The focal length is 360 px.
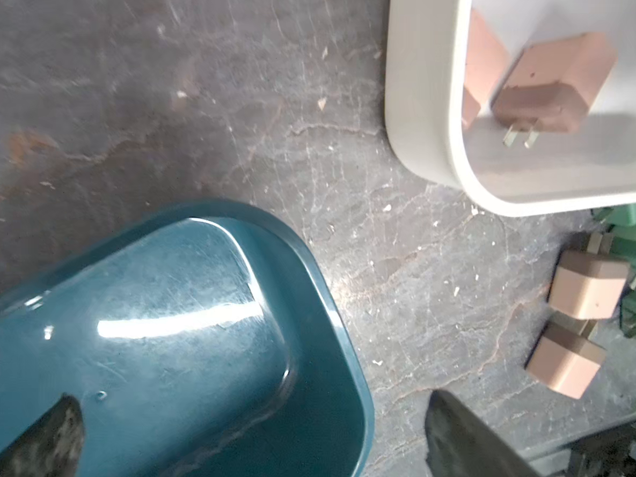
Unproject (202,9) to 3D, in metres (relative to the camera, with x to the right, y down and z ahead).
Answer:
(-0.055, -0.102, 0.160)

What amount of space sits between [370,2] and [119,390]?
241 mm

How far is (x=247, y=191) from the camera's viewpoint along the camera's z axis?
0.19 m

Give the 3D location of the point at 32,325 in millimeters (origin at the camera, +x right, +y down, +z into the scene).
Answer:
(-143, 42, 157)

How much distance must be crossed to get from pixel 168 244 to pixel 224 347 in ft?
0.23

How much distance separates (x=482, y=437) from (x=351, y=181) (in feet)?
0.51

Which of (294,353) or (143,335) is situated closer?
(143,335)

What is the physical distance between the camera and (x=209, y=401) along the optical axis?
21.3 cm

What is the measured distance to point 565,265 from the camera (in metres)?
0.31

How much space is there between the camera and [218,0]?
162 mm

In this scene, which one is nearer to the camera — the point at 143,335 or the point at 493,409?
the point at 143,335

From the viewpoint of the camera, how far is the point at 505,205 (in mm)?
182

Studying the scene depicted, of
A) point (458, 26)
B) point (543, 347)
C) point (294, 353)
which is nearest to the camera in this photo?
point (458, 26)

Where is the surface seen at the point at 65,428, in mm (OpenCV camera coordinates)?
(-62, 44, 80)

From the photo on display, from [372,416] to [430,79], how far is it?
14.7cm

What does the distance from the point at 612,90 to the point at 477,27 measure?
6.16 inches

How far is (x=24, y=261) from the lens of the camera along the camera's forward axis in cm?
15.0

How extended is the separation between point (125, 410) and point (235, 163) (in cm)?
14.5

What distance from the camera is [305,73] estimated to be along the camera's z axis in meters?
0.19

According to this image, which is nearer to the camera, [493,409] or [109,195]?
[109,195]

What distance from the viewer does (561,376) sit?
319mm

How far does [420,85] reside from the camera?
173 mm

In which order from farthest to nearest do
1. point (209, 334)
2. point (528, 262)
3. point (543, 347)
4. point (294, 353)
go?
point (543, 347)
point (528, 262)
point (294, 353)
point (209, 334)
